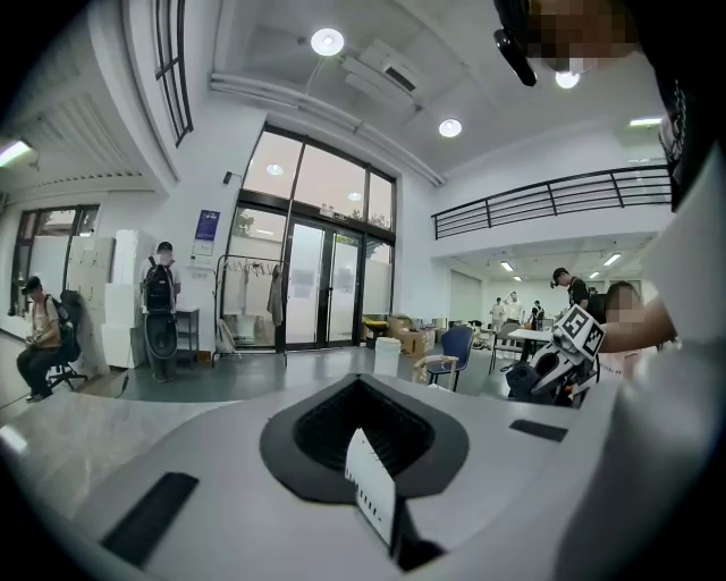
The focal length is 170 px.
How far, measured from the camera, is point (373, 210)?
372.7 centimetres

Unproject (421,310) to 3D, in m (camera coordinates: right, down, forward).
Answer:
(1.605, 0.462, 4.176)

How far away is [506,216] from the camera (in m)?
2.82

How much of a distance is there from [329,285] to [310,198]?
1.70m

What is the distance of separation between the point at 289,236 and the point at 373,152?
2.79 meters

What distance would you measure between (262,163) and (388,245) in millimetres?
3116

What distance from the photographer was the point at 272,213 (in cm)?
260.8

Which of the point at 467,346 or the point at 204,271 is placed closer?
the point at 467,346

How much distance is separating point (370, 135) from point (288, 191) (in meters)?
2.22

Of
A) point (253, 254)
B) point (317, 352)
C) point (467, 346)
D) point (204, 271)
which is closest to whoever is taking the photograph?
point (467, 346)

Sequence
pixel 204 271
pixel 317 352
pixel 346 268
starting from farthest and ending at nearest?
1. pixel 346 268
2. pixel 317 352
3. pixel 204 271

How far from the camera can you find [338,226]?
3.26 m

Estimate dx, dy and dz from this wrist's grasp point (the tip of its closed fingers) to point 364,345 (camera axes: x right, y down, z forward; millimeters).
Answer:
(138, 1084, 3447)

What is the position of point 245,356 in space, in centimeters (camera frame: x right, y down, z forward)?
(-172.1, 99.6, 227.8)

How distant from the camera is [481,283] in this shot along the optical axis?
5.77m

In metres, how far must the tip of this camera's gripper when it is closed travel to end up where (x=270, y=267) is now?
2.77

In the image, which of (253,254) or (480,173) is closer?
(253,254)

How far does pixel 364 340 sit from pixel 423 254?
260.1 centimetres

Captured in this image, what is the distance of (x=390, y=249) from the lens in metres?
4.01

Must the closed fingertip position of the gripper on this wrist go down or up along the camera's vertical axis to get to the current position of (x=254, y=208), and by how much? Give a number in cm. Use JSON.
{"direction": "up", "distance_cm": 144.8}

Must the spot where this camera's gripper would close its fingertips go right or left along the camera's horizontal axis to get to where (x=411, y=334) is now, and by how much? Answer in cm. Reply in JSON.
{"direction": "right", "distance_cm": 101.3}

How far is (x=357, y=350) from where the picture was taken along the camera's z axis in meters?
3.28

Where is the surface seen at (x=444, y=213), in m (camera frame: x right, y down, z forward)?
(2.338, -2.125, 4.141)

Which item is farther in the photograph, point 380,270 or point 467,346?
point 380,270

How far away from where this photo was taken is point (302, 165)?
2800 millimetres

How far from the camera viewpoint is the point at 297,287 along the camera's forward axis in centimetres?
287.4

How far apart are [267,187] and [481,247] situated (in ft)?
14.71
